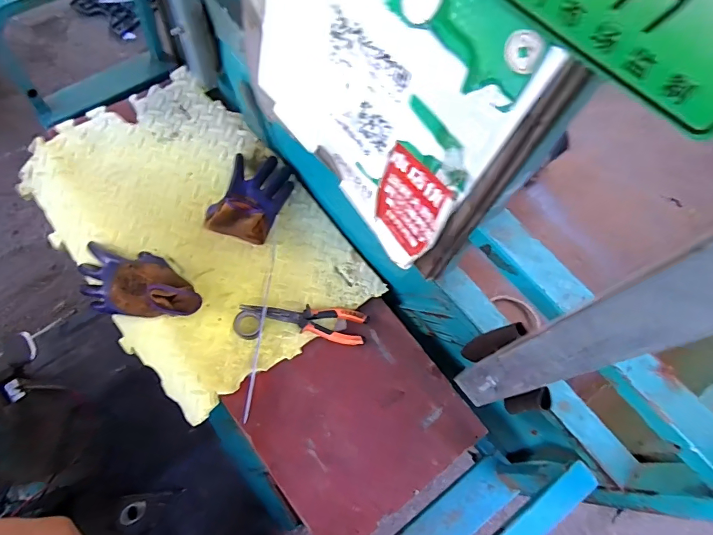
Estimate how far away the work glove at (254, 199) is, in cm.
70.9
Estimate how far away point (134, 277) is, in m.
0.639
